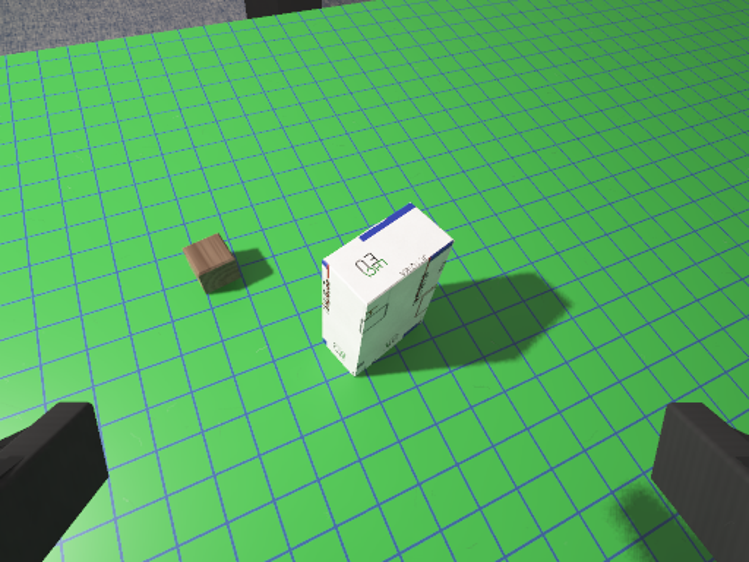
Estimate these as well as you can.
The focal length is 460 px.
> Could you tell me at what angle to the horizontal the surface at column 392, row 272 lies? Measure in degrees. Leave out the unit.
1
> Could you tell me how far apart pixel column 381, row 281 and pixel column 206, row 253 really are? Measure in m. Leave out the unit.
0.147
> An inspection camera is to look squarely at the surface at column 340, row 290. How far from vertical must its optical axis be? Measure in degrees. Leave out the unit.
89
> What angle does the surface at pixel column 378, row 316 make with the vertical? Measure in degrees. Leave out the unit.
0
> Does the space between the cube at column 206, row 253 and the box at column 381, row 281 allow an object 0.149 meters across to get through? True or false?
False
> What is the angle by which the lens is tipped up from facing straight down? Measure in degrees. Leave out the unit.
32
